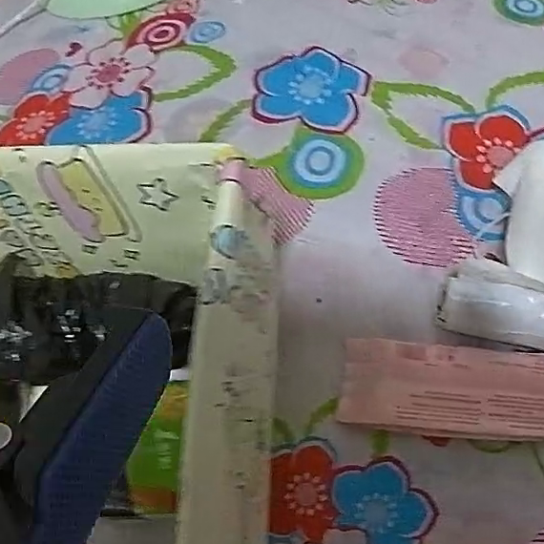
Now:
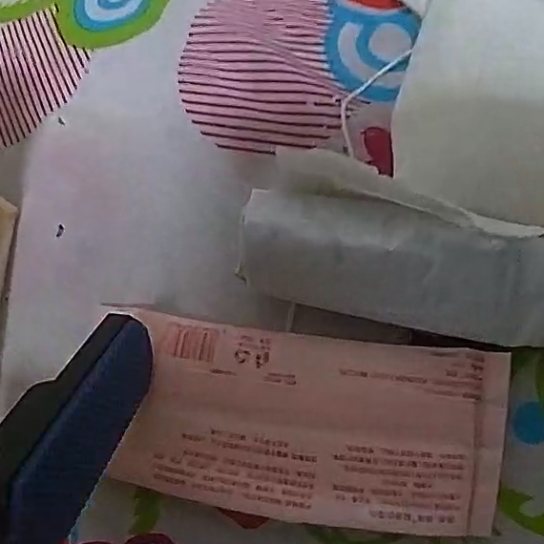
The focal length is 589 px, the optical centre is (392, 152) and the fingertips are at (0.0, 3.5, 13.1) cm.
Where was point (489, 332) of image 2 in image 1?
out of view
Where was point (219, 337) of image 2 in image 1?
[427, 349]
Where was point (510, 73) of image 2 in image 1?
out of view
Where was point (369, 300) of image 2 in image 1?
[503, 330]
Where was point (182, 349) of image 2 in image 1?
[408, 355]
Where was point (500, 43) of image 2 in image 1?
out of view
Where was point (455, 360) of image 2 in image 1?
[539, 358]
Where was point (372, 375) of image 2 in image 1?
[504, 364]
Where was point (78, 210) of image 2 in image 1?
[326, 290]
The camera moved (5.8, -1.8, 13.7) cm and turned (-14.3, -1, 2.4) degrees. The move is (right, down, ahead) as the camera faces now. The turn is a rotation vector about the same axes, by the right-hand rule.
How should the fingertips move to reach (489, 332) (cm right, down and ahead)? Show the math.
Match in image 1: out of view, so can't triangulate
Depth ≈ 11.4 cm
Right of the camera ≈ 2.0 cm
Down from the camera ≈ 3.6 cm
From the fingertips = (right, down, depth) - fingertips = (2.0, 3.6, 11.4) - (0.0, 3.5, 13.1) = (2.0, 0.1, -1.7) cm
Between the fingers? yes
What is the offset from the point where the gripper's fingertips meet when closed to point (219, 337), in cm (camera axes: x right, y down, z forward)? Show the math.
Match in image 1: (427, 349)
Lens distortion: too large to triangulate
Depth ≈ 11.5 cm
Right of the camera ≈ -3.6 cm
Down from the camera ≈ 3.8 cm
From the fingertips = (right, down, depth) - fingertips = (-3.6, 3.8, 11.5) - (0.0, 3.5, 13.1) = (-3.6, 0.3, -1.6) cm
Between the fingers? maybe
